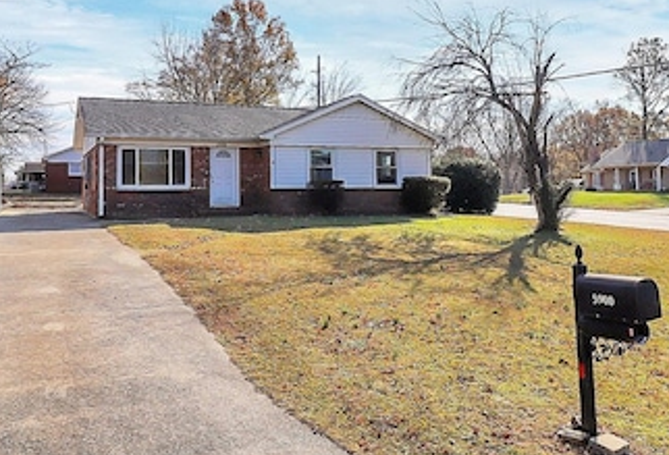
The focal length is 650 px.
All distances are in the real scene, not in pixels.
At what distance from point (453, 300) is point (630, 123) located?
59.6 metres

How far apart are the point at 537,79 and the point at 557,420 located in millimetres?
12964

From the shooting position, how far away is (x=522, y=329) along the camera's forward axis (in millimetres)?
7109

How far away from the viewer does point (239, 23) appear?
38.0 meters

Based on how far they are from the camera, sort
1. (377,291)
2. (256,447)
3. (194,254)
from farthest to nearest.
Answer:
(194,254)
(377,291)
(256,447)

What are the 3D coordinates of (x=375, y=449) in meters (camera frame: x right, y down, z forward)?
(0.25, 1.34, 4.12)

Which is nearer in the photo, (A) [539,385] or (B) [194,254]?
(A) [539,385]

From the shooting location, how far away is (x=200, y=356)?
602 centimetres

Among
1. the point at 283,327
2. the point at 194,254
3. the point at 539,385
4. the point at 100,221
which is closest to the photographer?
the point at 539,385

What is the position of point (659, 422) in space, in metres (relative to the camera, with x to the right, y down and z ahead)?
(2.25, 1.33, 4.60)

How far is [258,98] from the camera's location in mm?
38427

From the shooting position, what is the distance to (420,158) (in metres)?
23.0

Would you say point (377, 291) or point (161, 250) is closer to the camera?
point (377, 291)

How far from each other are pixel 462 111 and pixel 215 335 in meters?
11.3

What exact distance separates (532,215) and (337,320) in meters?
19.3

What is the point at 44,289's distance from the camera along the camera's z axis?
8548 mm

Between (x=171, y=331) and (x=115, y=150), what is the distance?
14179 millimetres

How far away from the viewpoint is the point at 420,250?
1256cm

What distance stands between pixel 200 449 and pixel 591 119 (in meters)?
65.5

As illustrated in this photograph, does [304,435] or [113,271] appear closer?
[304,435]

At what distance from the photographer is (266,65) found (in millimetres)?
38575

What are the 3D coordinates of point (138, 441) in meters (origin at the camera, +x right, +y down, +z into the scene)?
(-1.22, 1.31, 4.22)

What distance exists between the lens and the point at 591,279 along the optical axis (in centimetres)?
382
